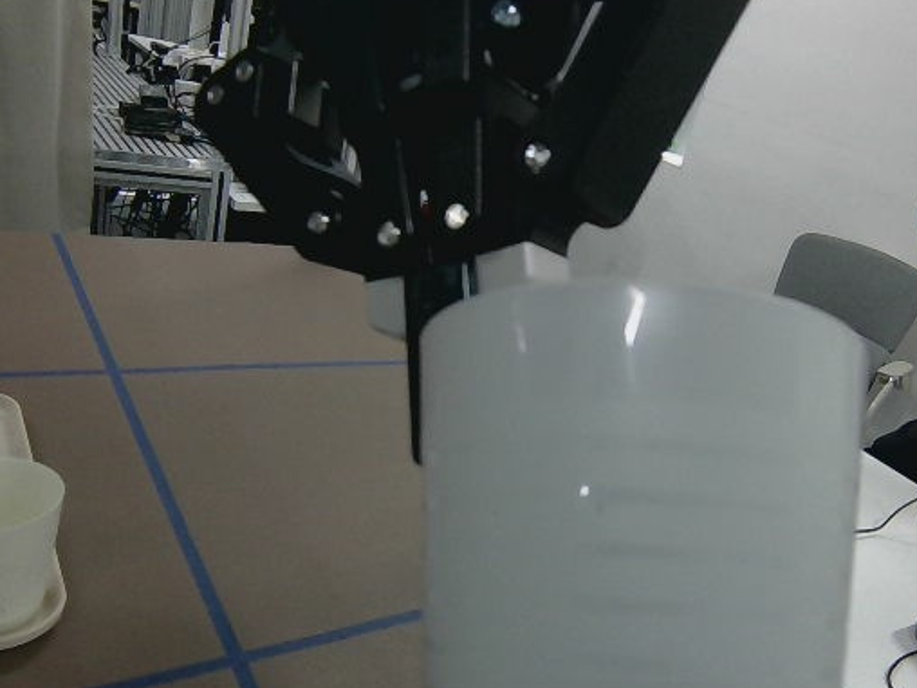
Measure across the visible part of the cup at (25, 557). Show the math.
Physical span ≈ 9.8 cm
Opposite edges: (25, 459), (25, 622)
Span in pixels = 622 − 459 = 163 px
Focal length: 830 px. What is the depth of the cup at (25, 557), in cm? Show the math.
Distance = focal length × physical span / span in pixels = 830 × 9.8 / 163 = 49.9 cm
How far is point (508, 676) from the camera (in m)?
0.117
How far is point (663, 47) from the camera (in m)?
0.144
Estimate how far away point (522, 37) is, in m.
0.159
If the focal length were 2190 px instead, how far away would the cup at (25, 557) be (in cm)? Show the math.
Distance = focal length × physical span / span in pixels = 2190 × 9.8 / 163 = 131.7 cm
